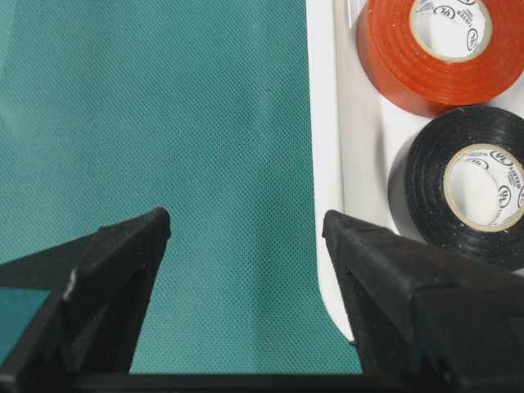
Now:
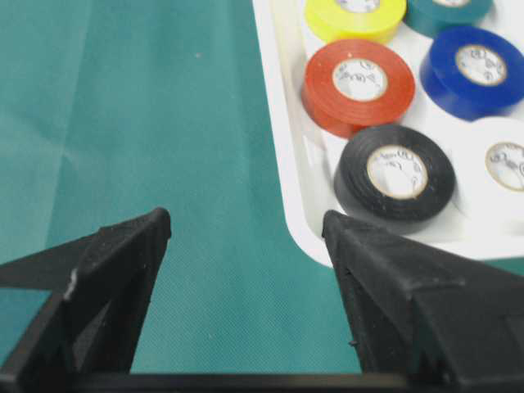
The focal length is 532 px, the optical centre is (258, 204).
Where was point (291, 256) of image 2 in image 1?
[315, 295]
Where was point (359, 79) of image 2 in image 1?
[445, 13]
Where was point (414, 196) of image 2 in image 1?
[505, 229]
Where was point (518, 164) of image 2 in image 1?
out of view
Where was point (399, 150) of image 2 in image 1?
[494, 152]
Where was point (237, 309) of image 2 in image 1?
[232, 368]
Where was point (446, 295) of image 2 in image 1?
on the gripper
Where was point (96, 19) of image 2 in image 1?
out of view
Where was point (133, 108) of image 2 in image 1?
[105, 37]
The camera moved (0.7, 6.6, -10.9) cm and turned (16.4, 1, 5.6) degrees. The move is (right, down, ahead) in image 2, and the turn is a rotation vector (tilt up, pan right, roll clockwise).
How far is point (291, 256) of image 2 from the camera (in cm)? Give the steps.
In image 1: (315, 295)
Lens distortion: small
Without the rotation = (315, 295) rotated by (-16.4, -1, -5.6) degrees = (328, 458)
Shift in y = 458 − 256 = 202 px
Pixels from centre = 458 − 204 = 254 px
Depth = (focal length × move down − pixels from centre × move ahead) / shift = (532 × 6.6 − 254 × (-10.9)) / 202 = (3511.2 − (-2768.6)) / 202 = 6279.8 / 202 = 31.1 cm
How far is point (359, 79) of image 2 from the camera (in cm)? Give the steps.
In image 1: (445, 13)
Lens distortion: small
Without the rotation = (445, 13) rotated by (-16.4, -1, -5.6) degrees = (412, 158)
Shift in y = 158 − 79 = 79 px
Pixels from centre = 158 − 204 = -46 px
Depth = (focal length × move down − pixels from centre × move ahead) / shift = (532 × 6.6 − (-46) × (-10.9)) / 79 = (3511.2 − 501.4) / 79 = 3009.8 / 79 = 38.1 cm
